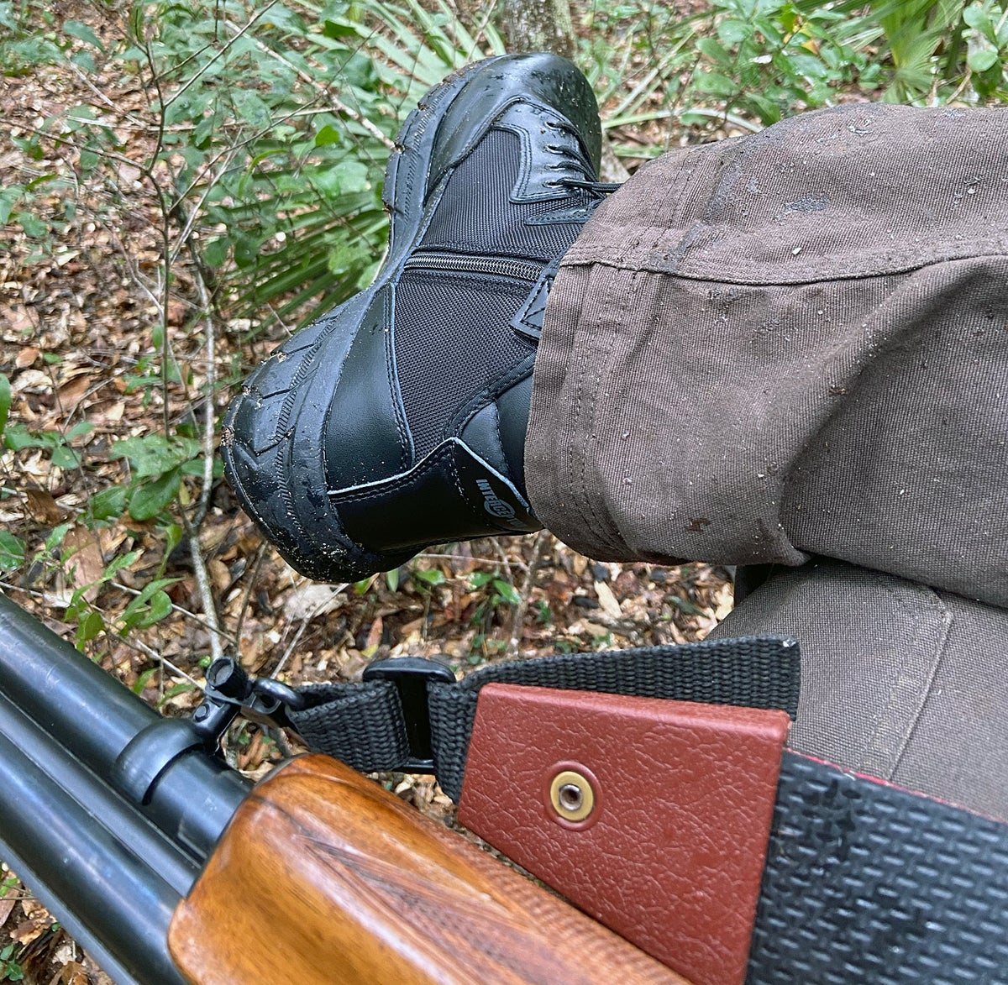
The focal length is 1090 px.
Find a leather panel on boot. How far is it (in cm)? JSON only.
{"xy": [427, 500], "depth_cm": 52.6}
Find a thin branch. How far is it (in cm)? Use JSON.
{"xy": [207, 389], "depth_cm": 75.0}
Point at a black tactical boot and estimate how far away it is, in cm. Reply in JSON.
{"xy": [427, 337], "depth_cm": 52.8}
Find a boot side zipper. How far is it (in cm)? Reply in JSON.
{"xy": [475, 265], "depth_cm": 53.2}
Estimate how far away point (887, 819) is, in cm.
33.2
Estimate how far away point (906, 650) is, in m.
0.409
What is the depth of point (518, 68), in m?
0.634
